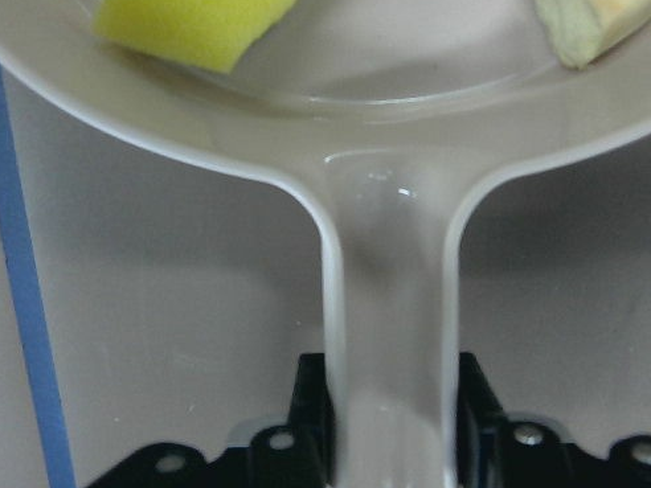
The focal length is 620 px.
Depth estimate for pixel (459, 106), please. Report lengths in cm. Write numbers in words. nineteen centimetres
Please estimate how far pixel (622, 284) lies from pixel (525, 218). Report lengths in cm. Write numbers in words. four centimetres
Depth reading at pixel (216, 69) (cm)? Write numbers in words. seventeen centimetres
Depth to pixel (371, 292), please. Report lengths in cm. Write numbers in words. fourteen centimetres
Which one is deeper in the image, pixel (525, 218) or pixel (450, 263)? pixel (525, 218)
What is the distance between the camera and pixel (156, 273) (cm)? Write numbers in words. twenty-one centimetres
